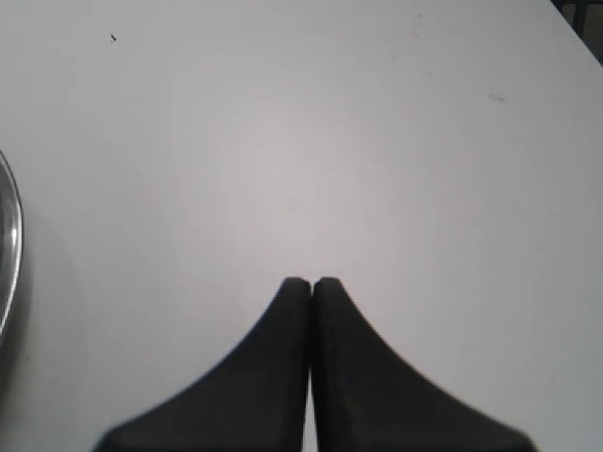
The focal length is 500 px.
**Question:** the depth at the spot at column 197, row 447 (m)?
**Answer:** approximately 0.053 metres

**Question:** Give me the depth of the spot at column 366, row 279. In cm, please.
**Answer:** approximately 22.7 centimetres

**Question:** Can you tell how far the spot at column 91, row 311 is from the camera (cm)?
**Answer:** approximately 21.1 centimetres

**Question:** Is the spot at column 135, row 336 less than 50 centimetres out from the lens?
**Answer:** yes

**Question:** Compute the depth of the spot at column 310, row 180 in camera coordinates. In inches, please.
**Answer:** approximately 10.0 inches

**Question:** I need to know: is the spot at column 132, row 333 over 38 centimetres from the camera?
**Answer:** no

